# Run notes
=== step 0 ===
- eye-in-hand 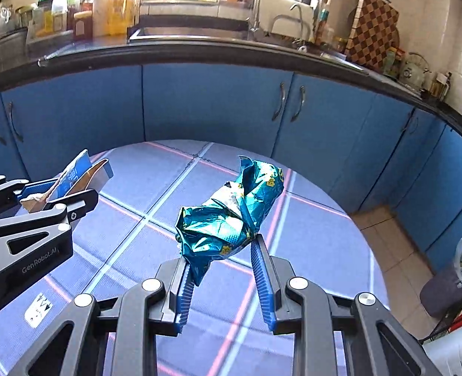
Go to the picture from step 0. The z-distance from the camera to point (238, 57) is 18.1 inches.
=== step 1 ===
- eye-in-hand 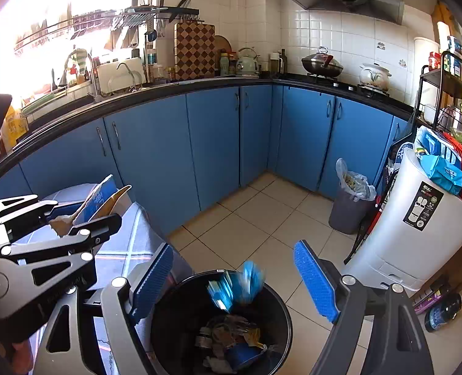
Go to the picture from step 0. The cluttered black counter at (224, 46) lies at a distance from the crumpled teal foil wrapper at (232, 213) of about 18.1 inches.
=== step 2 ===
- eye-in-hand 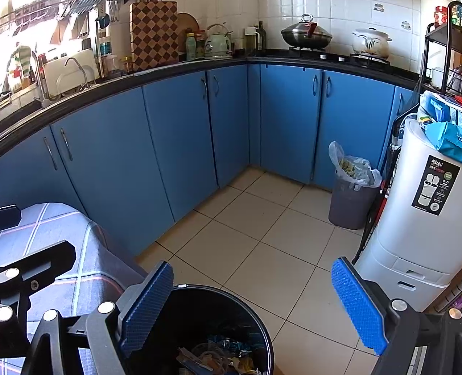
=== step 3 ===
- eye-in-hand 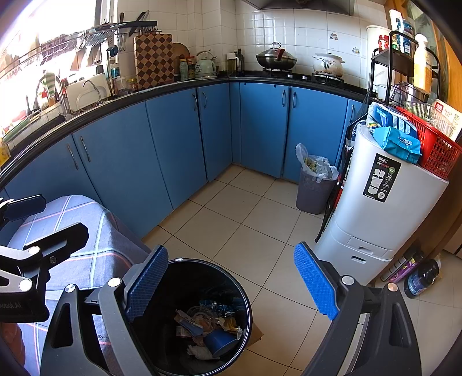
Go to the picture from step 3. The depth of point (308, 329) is 22.1 inches.
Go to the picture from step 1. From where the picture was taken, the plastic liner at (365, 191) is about 33.4 inches away.
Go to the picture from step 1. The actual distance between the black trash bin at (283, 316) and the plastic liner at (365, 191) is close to 36.0 inches.
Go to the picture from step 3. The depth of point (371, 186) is 14.9 inches.
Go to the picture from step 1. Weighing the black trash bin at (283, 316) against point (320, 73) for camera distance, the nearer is the black trash bin at (283, 316).
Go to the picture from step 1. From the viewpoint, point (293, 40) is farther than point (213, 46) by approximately 8.4 inches.
